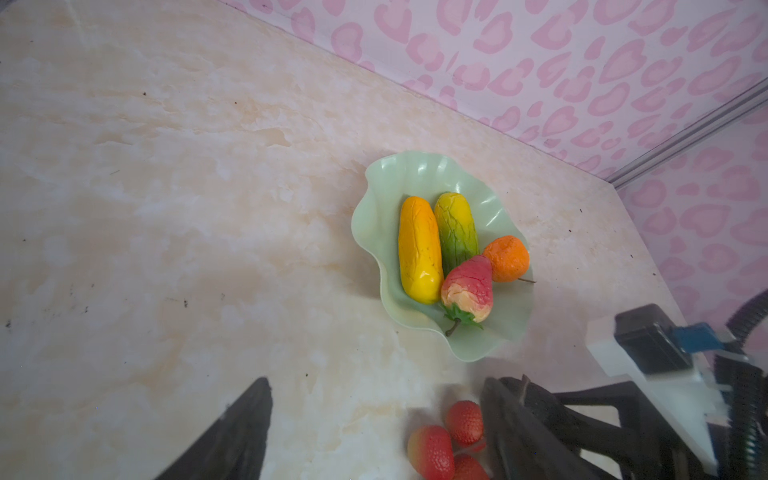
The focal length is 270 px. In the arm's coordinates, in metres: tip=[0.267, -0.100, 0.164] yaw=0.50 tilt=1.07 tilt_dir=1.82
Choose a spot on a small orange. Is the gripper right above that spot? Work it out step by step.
Small orange: pixel (505, 251)
Where the gripper would land: (292, 407)
Gap right in the image ≈ 0.199 m
Gap up in the image ≈ 0.139 m
Image right, in the arm's axes = (cos(yaw), sin(yaw)) = (cos(0.50), sin(0.50)) = (0.878, 0.479)
Image up, in the arm's axes = (-sin(yaw), cos(yaw)) = (-0.479, 0.878)
Move = gap right × image right + gap up × image up = 0.199 × (0.878, 0.479) + 0.139 × (-0.479, 0.878) = (0.108, 0.217) m
Target = tip + move = (0.267, -0.100) + (0.108, 0.217) = (0.375, 0.117) m
Length of the move = √(0.108² + 0.217²) = 0.242 m
Lined up (within 0.02 m)? 0.242 ≥ 0.02, so no
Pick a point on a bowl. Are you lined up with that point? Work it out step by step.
Bowl: pixel (409, 174)
Where the gripper would land: (292, 407)
Gap right in the image ≈ 0.096 m
Gap up in the image ≈ 0.228 m
Image right, in the arm's axes = (cos(yaw), sin(yaw)) = (cos(0.50), sin(0.50)) = (0.878, 0.479)
Image up, in the arm's axes = (-sin(yaw), cos(yaw)) = (-0.479, 0.878)
Move = gap right × image right + gap up × image up = 0.096 × (0.878, 0.479) + 0.228 × (-0.479, 0.878) = (-0.025, 0.246) m
Target = tip + move = (0.267, -0.100) + (-0.025, 0.246) = (0.242, 0.146) m
Length of the move = √((-0.025)² + 0.246²) = 0.247 m
Lined up (within 0.02 m)? 0.247 ≥ 0.02, so no
